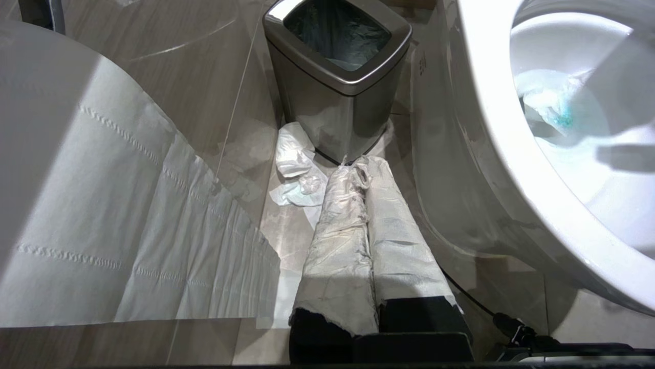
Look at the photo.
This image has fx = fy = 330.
Input: closest to cam between point column 486, row 85 and the toilet paper sheet at column 103, row 205?
Output: the toilet paper sheet at column 103, row 205
Input: Where along the depth axis is point column 161, row 20, counting from the camera (cm)? A rough figure will do.
Output: 30cm
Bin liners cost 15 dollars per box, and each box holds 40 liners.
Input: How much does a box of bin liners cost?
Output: 15 dollars
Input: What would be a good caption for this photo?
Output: A gripper with wrapped fingers reaches toward paper on a bathroom floor, between a hanging sheet of paper and a toilet.
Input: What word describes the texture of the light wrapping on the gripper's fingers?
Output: Wrinkled
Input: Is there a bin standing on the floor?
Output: Yes, a bin is standing on the floor.
Input: I want to know how far point column 598, row 347 is from the camera. Measure in cm. A rough figure will do.
Output: 43cm
